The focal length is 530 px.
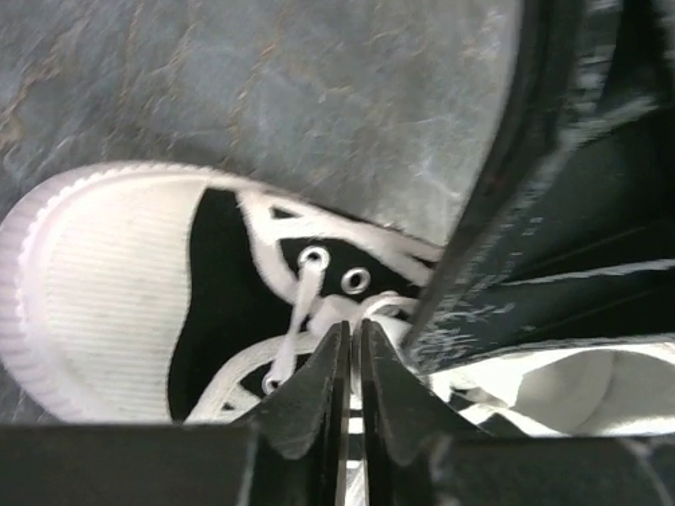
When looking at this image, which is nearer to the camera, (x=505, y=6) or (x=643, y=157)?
(x=643, y=157)

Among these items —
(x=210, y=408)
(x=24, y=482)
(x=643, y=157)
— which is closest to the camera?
(x=24, y=482)

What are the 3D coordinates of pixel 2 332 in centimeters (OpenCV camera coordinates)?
(-8.6, 2.0, 13.8)

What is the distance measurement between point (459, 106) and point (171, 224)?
5.69 inches

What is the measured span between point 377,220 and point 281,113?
5.8 cm

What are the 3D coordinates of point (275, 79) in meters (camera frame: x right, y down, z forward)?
(-0.023, -0.065, 0.199)

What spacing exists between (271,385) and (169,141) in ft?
0.30

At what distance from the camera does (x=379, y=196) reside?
22.0cm

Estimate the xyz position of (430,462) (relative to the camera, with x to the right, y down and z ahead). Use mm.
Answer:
(7, 15, 37)

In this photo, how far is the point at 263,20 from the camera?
19.6 centimetres

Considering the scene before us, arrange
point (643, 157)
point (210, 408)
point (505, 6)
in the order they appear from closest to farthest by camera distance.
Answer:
point (643, 157) → point (210, 408) → point (505, 6)

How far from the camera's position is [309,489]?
0.199 ft

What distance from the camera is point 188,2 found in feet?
0.61

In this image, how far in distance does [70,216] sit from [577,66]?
122 mm

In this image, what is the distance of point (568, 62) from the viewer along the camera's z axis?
0.309 feet

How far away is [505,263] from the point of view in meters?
0.13

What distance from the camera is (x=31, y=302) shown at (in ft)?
0.44

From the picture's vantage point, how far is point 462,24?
0.762 ft

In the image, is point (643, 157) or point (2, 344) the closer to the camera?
point (643, 157)

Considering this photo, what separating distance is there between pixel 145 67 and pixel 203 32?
0.02 m

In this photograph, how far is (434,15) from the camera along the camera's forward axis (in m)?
0.23

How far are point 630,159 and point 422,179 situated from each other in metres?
0.12
